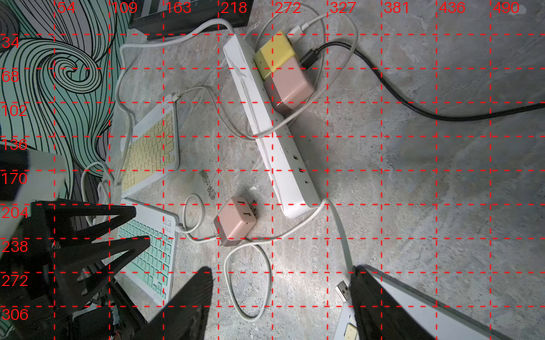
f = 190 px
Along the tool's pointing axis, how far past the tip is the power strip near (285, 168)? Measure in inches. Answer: 3.9 inches.
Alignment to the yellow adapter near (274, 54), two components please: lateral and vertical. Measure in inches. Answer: Left by 0.2 inches and up by 3.9 inches.
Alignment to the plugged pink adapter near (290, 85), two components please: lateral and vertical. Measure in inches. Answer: Right by 0.5 inches and up by 2.8 inches.
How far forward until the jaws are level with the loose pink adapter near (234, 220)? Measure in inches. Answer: 4.6 inches.
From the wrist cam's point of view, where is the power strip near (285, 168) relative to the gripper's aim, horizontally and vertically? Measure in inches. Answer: Right by 0.2 inches and up by 0.3 inches.
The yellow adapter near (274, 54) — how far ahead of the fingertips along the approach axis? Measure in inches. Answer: 7.5 inches.
